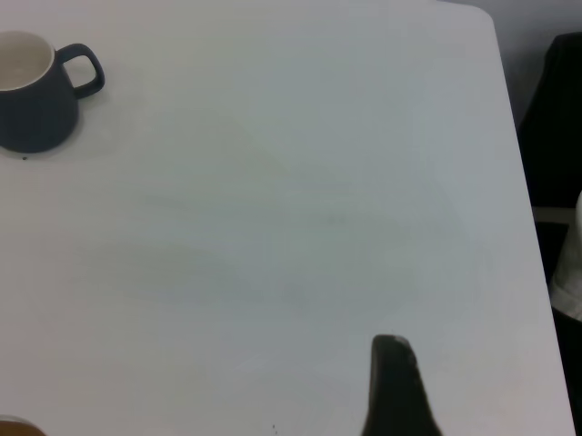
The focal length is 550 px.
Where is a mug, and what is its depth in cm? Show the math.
Position in the image: (41, 91)
Endpoints: (52, 47), (52, 148)
Size in pixels = 148 - 47 = 101 px
True size: about 9.8 cm
Distance = focal length * true size / size in pixels = 550 * 9.8 / 101 = 53.4 cm
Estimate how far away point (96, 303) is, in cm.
47.1
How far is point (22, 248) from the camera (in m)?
0.490
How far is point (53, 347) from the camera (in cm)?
44.9
